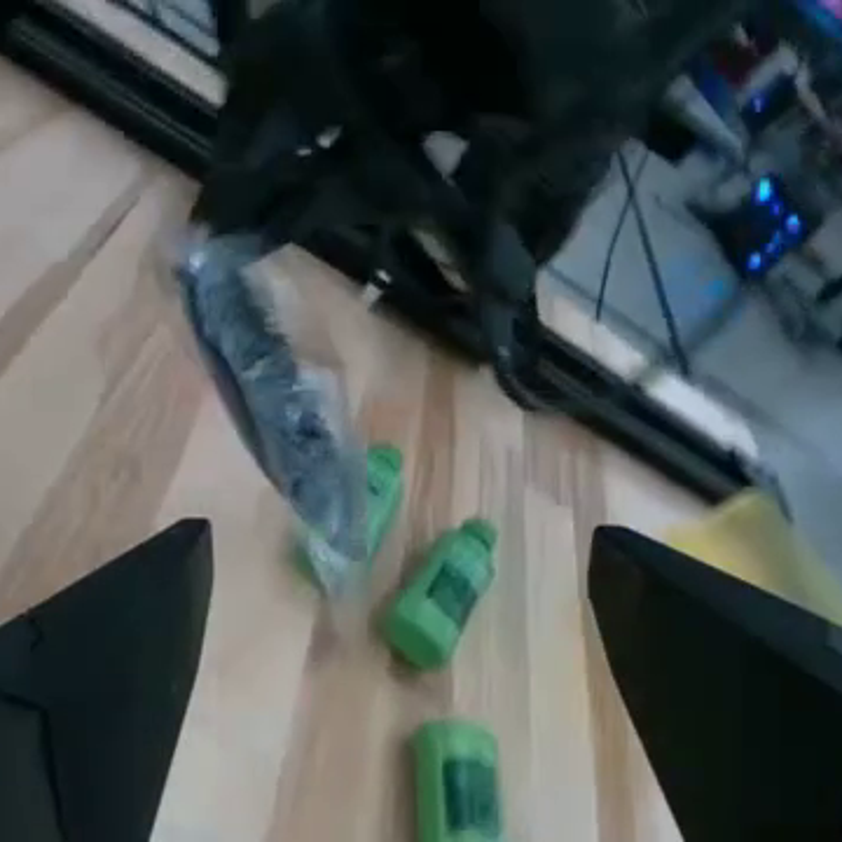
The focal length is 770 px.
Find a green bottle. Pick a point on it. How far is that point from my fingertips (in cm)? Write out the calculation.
Where the fingertips would meet: pixel (400, 555), depth ≈ 10.9 cm
Green bottle: pixel (419, 630), depth ≈ 36.0 cm
Forward = object depth - fingertip depth = 36.0 - 10.9 = 25.1 cm
Right of the fingertips ≈ 3.3 cm
Down from the fingertips ≈ 7.8 cm
Distance = sqrt(forward^2 + right^2 + down^2) = sqrt(25.1^2 + 3.3^2 + 7.8^2) = 26.5 cm
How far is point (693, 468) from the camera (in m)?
0.642
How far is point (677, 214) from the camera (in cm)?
466.3
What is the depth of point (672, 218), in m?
4.653
